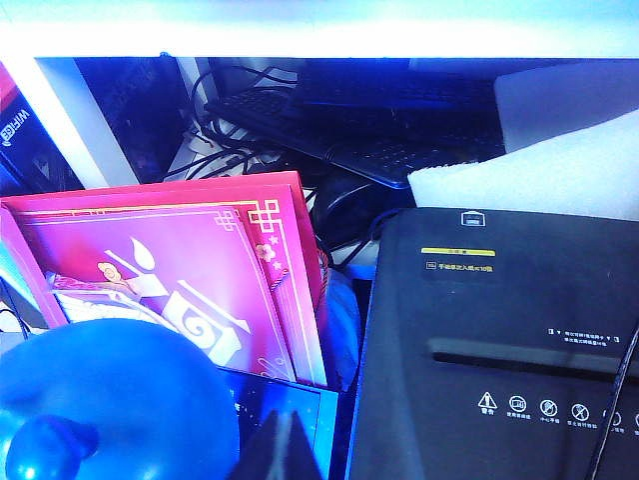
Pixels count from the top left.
Q1. The spot at (98,31) is how far from the camera? (Unit: cm)
A1. approx. 40.4 cm

Q2. Tell me the distance from the camera to the spot at (589,333). (Unit: cm)
A2. approx. 35.9 cm

Q3. Tell me the distance from the camera to the spot at (17,80). (Unit: cm)
A3. approx. 46.1 cm

